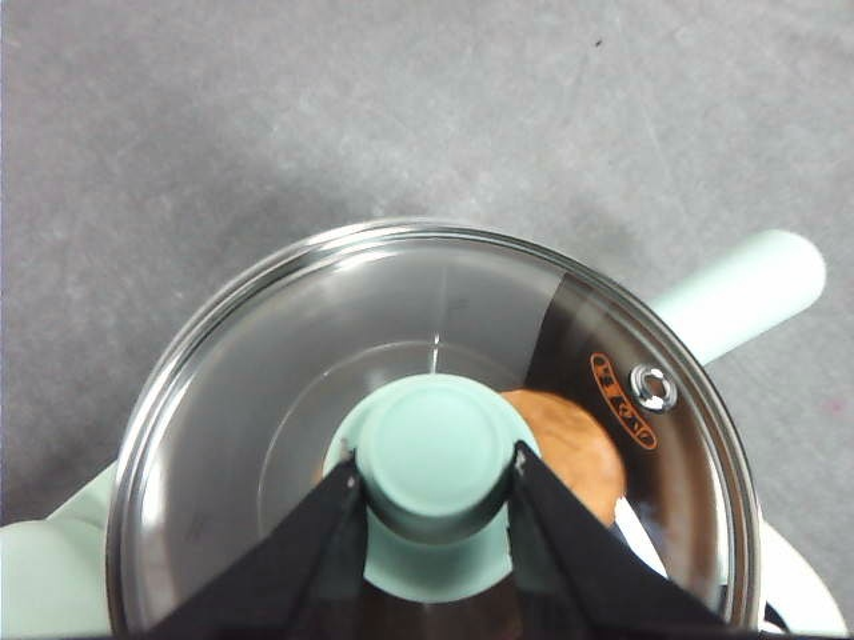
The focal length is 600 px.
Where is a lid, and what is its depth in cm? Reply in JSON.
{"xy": [298, 366], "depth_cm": 17.8}
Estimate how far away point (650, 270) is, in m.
0.340
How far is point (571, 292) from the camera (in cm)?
17.9
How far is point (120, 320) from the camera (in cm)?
31.9
